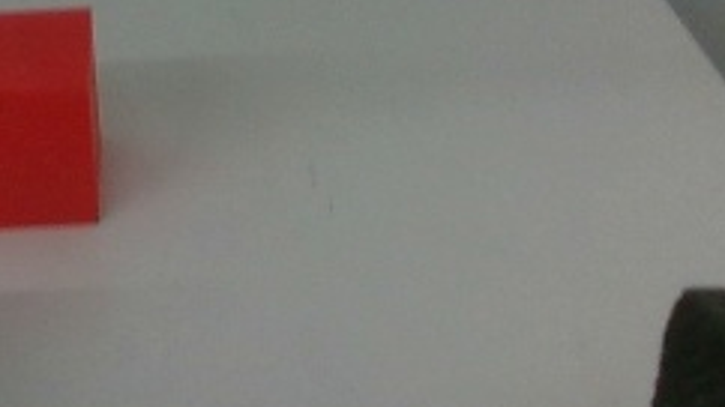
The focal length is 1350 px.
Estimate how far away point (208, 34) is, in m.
0.509
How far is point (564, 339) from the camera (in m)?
0.365
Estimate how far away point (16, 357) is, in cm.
36.1
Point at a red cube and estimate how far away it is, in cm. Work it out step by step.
Pixel: (10, 118)
Edges: (3, 13), (16, 228)
Size in pixels = sqrt((16 - 3)**2 + (228 - 13)**2) = 215 px
True size ~ 6.6 cm
Depth = focal length * true size / size in pixels = 1350 * 6.6 / 215 = 41.4 cm
